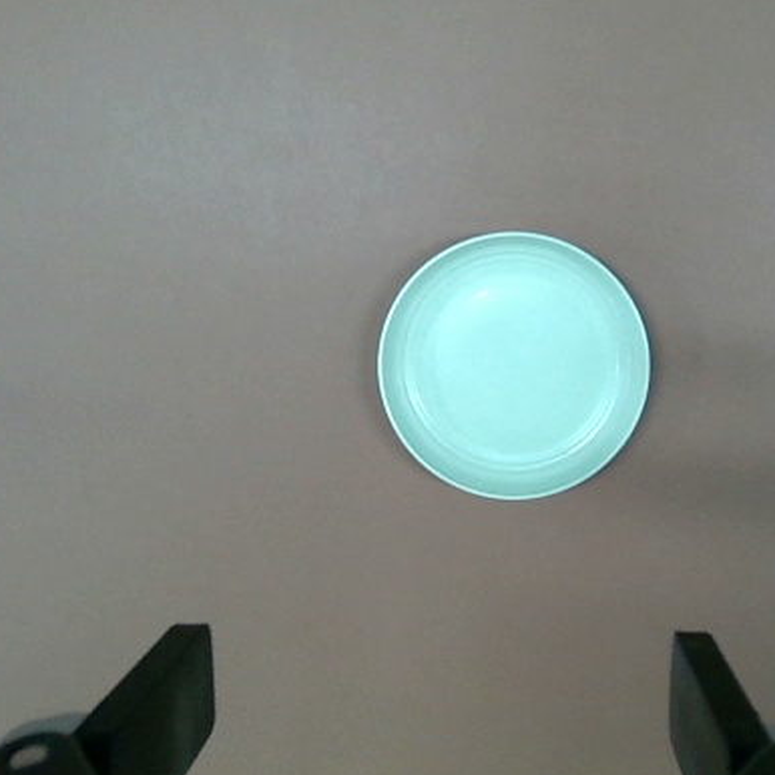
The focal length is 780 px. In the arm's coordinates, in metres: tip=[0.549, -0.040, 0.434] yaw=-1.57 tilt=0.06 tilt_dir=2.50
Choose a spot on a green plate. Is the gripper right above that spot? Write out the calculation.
Green plate: at (512, 368)
Spot straight below the gripper: (500, 379)
Error right in the image ≈ 0.009 m
Error up in the image ≈ 0.008 m
Image right, in the arm's axes = (cos(yaw), sin(yaw)) = (cos(-1.57), sin(-1.57)) = (0.001, -1.000)
Image up, in the arm's axes = (-sin(yaw), cos(yaw)) = (1.000, 0.001)
Move = error right × image right + error up × image up = 0.009 × (0.001, -1.000) + 0.008 × (1.000, 0.001) = (0.008, -0.009) m
New position = tip + move = (0.549, -0.040) + (0.008, -0.009) = (0.557, -0.049) m
Distance to move = √(0.008² + (-0.009)²) = 0.012 m
Lined up (within 0.02 m)? 0.012 < 0.02, so yes
